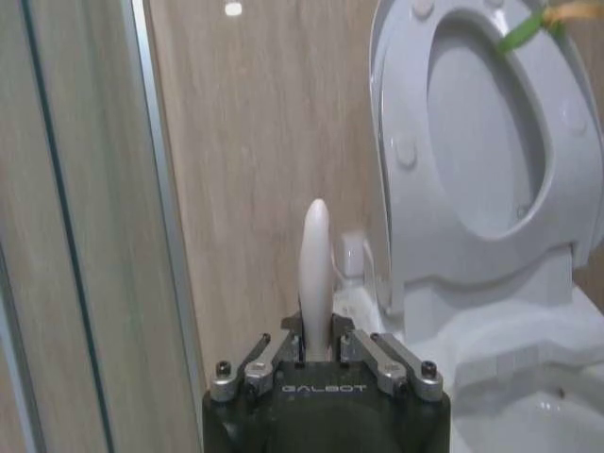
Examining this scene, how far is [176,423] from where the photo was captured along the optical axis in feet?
2.395

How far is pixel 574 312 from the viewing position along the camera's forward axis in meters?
0.575

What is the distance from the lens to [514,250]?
52.6 cm

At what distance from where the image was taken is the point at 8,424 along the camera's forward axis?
751mm

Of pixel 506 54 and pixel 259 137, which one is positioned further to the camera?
pixel 259 137

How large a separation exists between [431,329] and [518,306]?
0.188 m

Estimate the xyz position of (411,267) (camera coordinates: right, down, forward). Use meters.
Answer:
(0.174, 0.049, 0.510)

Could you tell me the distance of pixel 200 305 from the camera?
83.8cm

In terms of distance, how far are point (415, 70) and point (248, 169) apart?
1.545 ft

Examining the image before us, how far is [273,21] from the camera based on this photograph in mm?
807

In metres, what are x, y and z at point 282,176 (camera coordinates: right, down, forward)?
(-0.069, -0.109, 0.846)

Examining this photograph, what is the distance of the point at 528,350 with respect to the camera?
1.753ft

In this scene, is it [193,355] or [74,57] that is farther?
[193,355]

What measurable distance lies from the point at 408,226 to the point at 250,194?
47.4cm

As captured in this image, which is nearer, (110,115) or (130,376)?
(110,115)

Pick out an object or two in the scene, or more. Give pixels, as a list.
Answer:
- toilet brush (314, 268)

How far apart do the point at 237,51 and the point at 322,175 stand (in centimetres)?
33.2

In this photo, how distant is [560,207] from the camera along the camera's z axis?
0.513 meters
